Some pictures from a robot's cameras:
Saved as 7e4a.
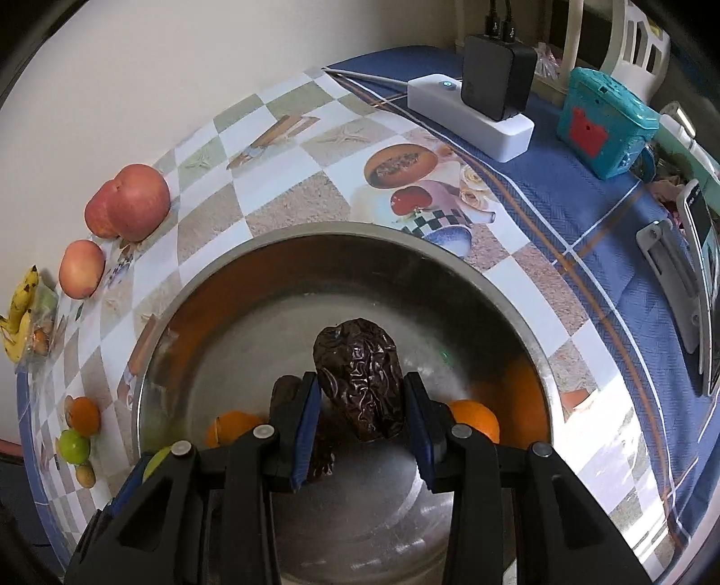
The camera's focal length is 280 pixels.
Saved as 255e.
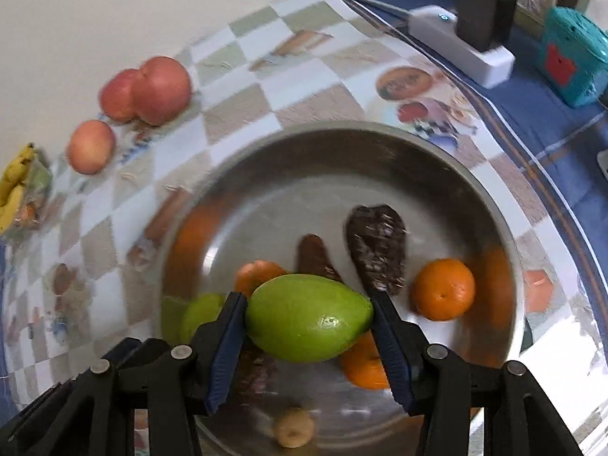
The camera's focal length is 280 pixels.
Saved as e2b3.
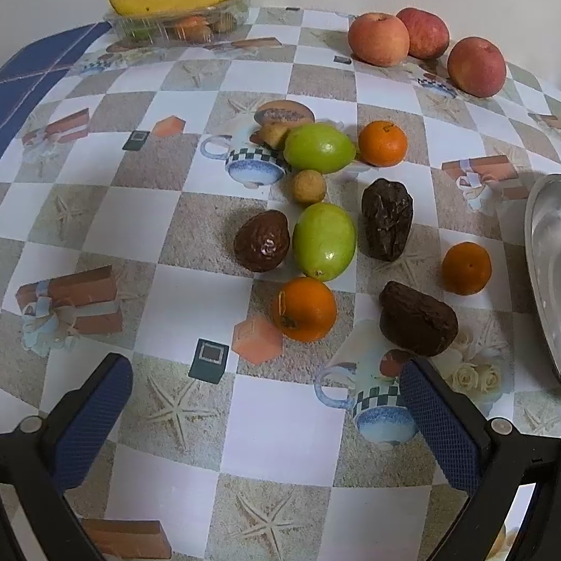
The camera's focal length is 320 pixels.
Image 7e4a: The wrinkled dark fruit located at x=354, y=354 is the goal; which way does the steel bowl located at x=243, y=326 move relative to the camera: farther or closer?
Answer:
closer
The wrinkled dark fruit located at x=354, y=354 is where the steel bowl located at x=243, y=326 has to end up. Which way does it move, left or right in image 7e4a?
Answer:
right
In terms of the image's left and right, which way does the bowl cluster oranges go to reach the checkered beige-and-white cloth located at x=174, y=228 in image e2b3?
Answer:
left
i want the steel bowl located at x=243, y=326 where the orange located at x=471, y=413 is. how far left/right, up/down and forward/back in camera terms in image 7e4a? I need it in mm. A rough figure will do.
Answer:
right by 116, down by 33 and back by 56
